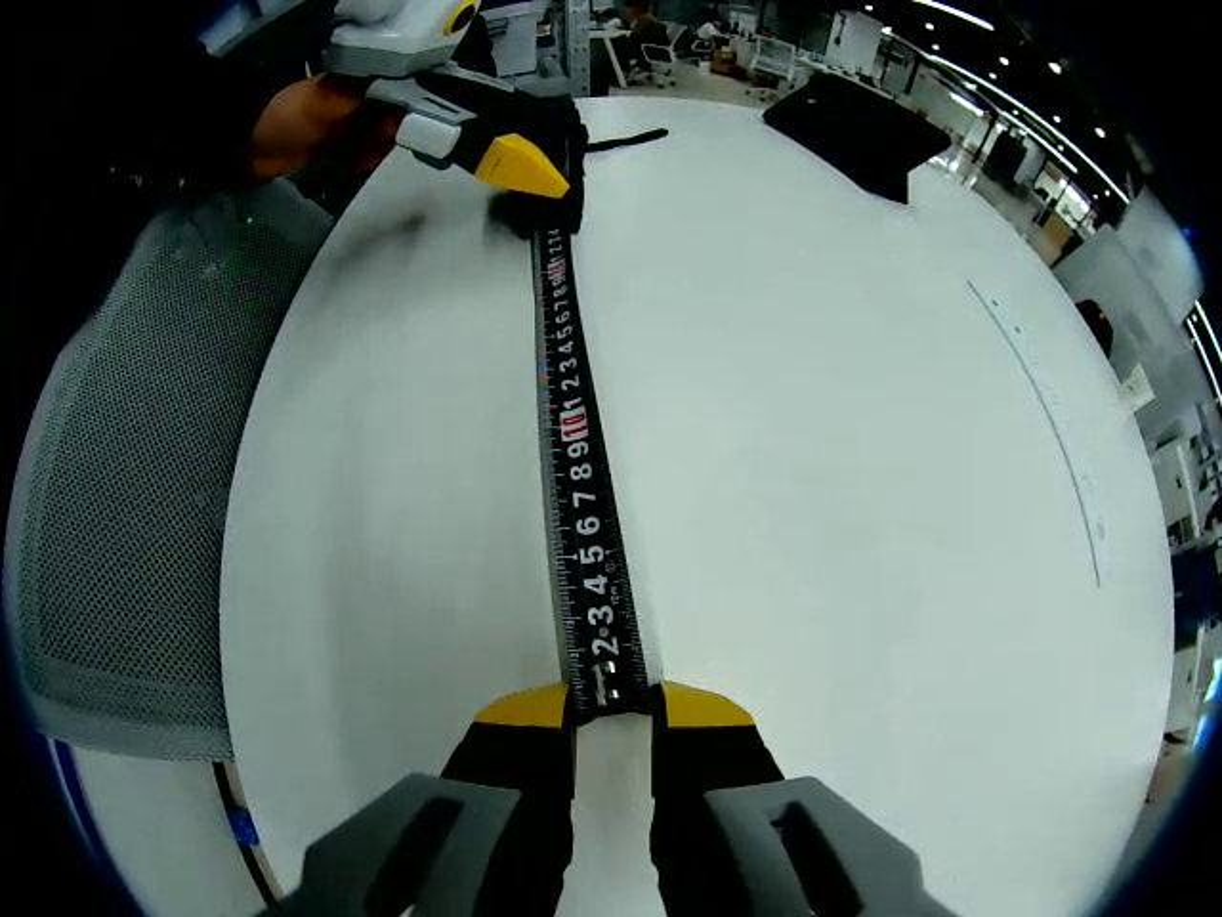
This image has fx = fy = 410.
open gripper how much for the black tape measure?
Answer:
2.4 centimeters
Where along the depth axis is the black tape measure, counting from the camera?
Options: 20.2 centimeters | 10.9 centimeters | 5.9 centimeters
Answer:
10.9 centimeters
